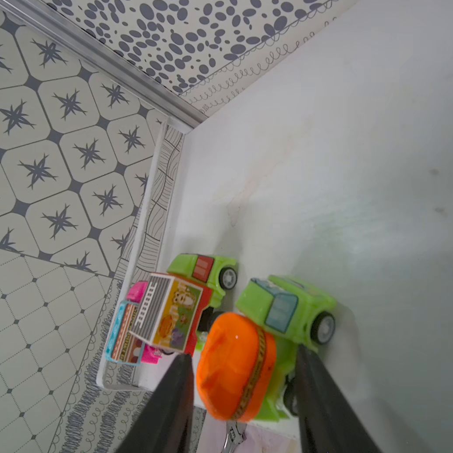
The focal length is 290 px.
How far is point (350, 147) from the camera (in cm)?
13.5
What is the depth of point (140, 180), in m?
0.57
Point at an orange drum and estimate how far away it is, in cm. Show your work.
Position in the image: (237, 361)
Opposite edges: (200, 357), (269, 381)
Apparent span = √((269 − 200)² + (381 − 357)²) = 73 px
True span ≈ 2.5 cm
Depth = focal length × true span ÷ apparent span = 290 × 2.5 ÷ 73 = 9.9 cm
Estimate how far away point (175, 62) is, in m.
0.49
